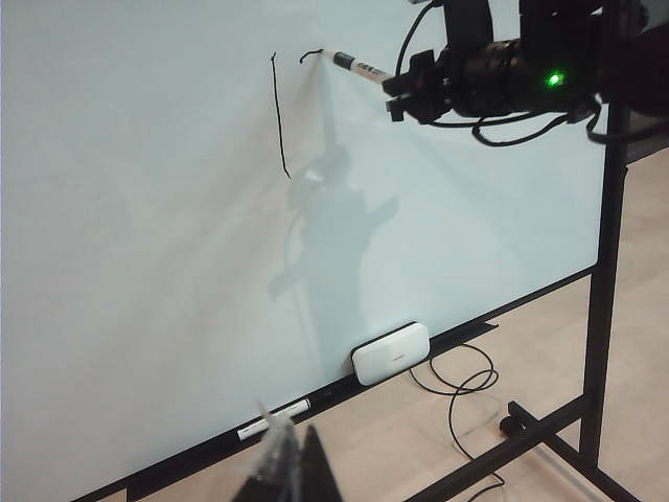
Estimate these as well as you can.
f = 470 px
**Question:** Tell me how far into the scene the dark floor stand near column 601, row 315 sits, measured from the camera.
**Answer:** ~97.9cm

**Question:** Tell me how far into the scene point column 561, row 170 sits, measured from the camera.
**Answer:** ~79.1cm

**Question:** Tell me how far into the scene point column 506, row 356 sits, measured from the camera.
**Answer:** ~173.0cm

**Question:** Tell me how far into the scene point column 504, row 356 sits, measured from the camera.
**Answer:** ~173.2cm

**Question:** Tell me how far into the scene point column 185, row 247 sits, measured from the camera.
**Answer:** ~56.1cm

